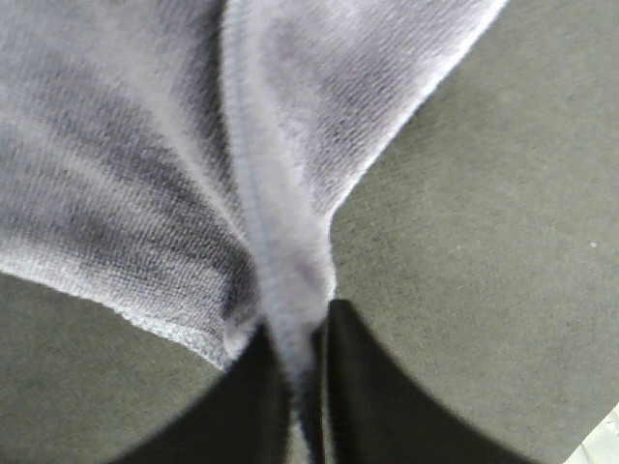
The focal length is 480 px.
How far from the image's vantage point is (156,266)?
13.4 centimetres

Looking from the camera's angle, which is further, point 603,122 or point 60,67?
point 603,122

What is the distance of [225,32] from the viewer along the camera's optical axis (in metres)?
0.110

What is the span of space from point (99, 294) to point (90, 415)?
62 mm

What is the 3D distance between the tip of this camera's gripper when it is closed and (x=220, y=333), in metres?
0.037

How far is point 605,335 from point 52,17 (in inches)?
8.71

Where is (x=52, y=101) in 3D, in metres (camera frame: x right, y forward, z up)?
(-0.060, 0.113, 0.026)

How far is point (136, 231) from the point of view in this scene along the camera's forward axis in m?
0.129

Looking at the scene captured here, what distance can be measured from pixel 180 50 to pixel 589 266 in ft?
0.520

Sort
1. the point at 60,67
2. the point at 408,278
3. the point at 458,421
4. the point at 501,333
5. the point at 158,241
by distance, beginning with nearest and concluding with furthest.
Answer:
the point at 458,421 → the point at 60,67 → the point at 158,241 → the point at 408,278 → the point at 501,333

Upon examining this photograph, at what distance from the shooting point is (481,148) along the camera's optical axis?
14.3 cm

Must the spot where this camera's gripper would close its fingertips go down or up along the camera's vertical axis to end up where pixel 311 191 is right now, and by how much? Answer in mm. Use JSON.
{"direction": "up", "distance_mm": 37}

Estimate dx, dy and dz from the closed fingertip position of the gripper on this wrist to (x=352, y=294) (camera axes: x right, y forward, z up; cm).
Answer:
(1.5, 4.2, 0.3)

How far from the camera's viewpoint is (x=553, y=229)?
16.5 cm

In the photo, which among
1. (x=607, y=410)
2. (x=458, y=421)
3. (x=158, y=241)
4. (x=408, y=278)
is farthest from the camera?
(x=607, y=410)

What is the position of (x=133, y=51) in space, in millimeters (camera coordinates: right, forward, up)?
(-40, 111, 37)

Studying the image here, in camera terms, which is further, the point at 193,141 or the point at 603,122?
the point at 603,122

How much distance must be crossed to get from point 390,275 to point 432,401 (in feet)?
0.287

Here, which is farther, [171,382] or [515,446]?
[515,446]

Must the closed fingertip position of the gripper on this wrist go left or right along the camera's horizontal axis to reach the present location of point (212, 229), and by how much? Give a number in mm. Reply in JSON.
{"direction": "left", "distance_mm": 26}

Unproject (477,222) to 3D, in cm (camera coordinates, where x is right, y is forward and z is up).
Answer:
(5.6, 15.7, -0.4)

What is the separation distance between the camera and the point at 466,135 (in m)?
0.140

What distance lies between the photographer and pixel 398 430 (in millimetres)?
66

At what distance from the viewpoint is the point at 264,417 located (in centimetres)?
7.0

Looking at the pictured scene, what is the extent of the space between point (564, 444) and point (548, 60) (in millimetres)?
193

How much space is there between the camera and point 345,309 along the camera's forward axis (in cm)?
11.0

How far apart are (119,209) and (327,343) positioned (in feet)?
0.212
